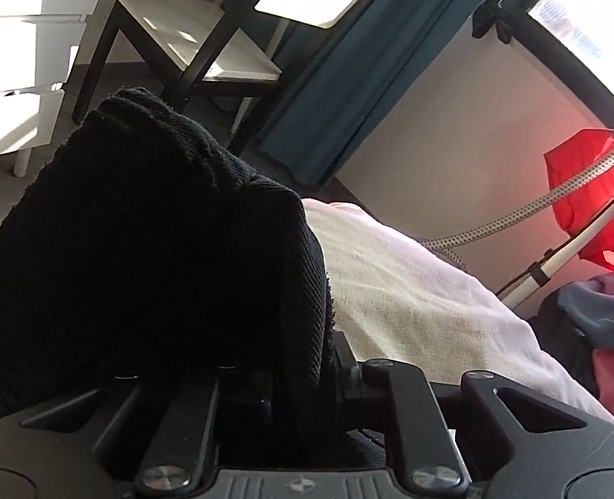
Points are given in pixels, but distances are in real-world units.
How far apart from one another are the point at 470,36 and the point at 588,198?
0.64m

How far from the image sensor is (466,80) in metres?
1.30

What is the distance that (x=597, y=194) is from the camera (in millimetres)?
915

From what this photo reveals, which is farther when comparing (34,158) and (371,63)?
(371,63)

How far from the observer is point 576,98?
3.853ft

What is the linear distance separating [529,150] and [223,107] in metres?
1.04

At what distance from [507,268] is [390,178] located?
486mm

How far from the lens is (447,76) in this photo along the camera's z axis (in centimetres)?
131.8

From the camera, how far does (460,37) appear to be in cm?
126.1

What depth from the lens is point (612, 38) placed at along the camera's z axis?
1.14 meters

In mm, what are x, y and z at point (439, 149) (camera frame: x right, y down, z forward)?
(422, -315, 1404)

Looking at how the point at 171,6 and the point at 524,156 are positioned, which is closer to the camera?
the point at 171,6

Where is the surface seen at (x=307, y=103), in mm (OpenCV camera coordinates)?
(4, -467, 1436)

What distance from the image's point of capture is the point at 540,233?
1272 mm

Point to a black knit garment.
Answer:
(126, 247)

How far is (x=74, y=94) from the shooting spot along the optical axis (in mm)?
1201

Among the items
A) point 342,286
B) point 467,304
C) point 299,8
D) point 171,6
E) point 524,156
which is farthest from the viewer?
point 524,156

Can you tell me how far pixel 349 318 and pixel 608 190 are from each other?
93.6cm
